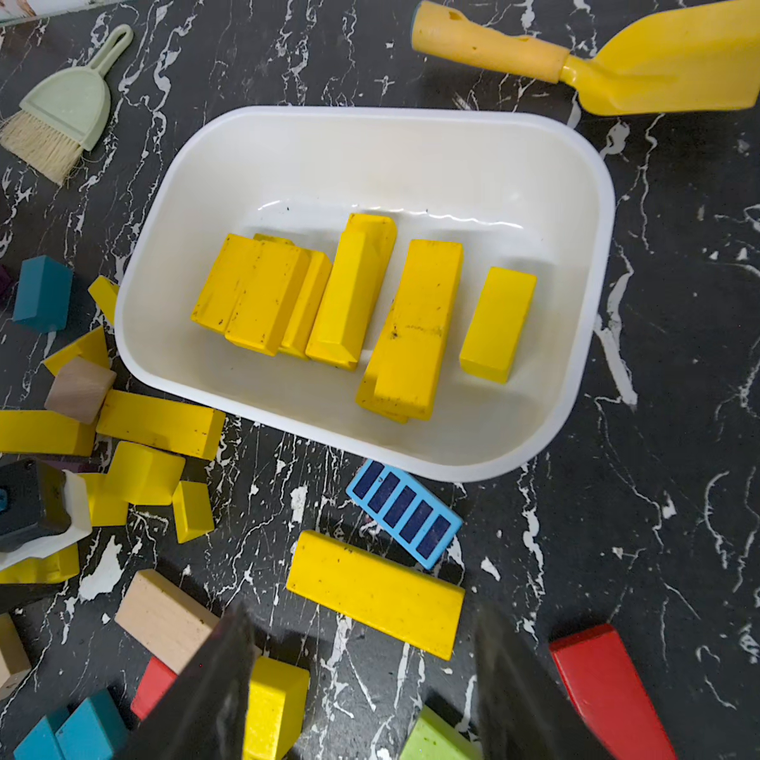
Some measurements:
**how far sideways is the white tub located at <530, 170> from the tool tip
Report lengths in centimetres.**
Just about 8.3 centimetres to the right.

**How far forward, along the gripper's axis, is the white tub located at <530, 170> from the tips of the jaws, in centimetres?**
Roughly 17.6 centimetres.

